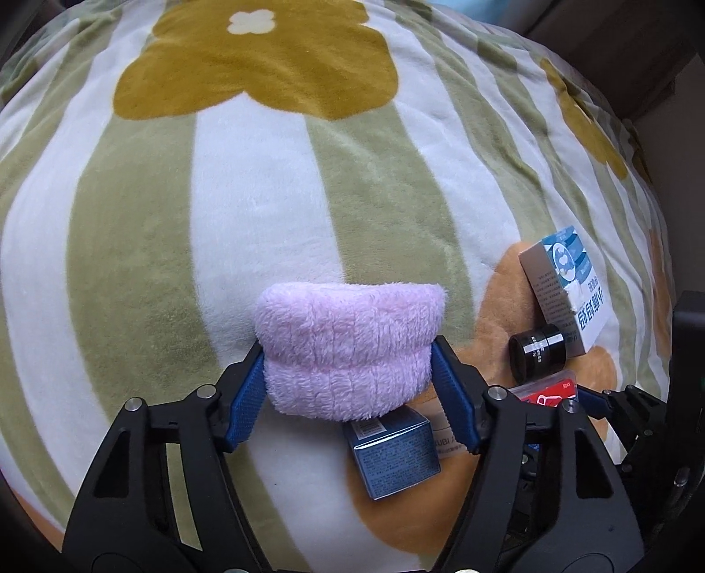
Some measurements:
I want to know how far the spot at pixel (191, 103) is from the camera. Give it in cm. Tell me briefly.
The spot at pixel (191, 103) is at a depth of 12.3 cm.
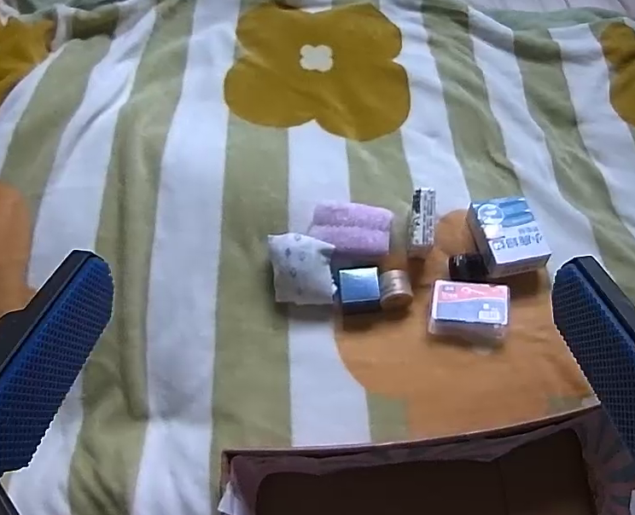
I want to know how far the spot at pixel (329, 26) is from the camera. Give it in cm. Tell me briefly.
The spot at pixel (329, 26) is at a depth of 73.5 cm.
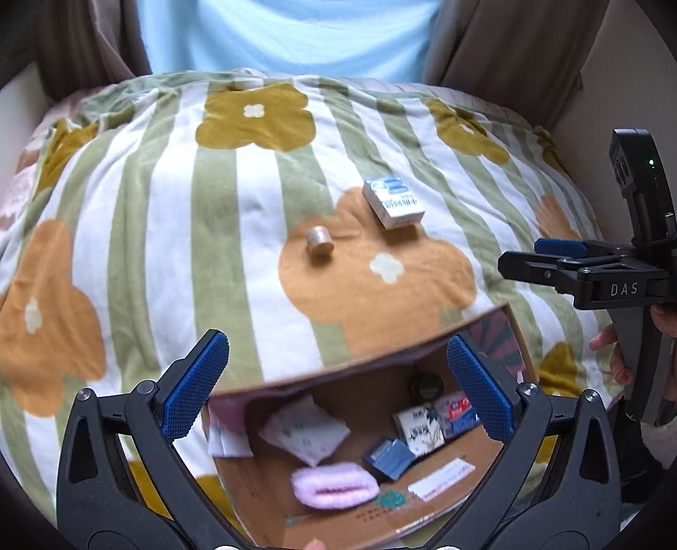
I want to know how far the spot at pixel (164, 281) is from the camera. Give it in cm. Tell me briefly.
The spot at pixel (164, 281) is at a depth of 28.7 cm.
